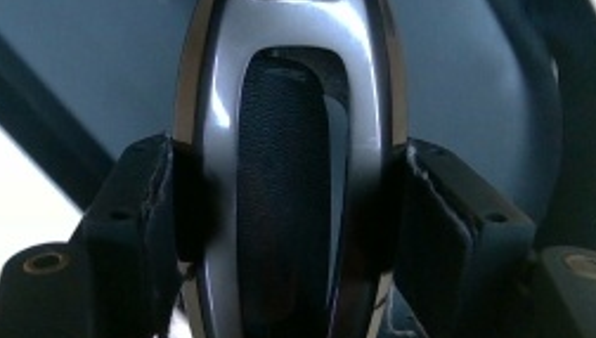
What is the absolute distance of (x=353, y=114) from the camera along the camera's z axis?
0.273 feet

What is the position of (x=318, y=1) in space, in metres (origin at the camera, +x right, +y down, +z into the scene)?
(0.003, -0.026, 0.081)

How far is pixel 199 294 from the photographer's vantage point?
0.089 m

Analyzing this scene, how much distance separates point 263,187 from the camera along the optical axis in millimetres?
84

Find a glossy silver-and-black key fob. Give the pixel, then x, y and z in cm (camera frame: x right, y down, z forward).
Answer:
[284, 218], at (-0.2, 0.8, 8.5)

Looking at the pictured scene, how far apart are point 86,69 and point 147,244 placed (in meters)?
0.114

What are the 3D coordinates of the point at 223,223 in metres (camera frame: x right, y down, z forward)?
(-0.012, 0.009, 0.084)

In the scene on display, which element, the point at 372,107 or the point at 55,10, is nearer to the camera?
the point at 372,107

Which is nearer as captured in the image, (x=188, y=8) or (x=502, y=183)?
(x=188, y=8)

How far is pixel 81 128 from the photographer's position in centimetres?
16.7

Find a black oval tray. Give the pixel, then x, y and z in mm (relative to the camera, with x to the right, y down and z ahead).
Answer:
(48,17), at (-80, -49, 156)

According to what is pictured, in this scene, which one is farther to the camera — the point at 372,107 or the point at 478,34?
the point at 478,34

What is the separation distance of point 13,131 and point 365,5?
134mm

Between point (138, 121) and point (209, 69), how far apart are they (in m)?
0.099

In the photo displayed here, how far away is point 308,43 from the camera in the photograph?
0.265 ft

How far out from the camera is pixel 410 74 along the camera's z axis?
0.609 feet

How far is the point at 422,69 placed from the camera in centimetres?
18.6

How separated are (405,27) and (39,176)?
0.449 ft

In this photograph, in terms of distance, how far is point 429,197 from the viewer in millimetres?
81
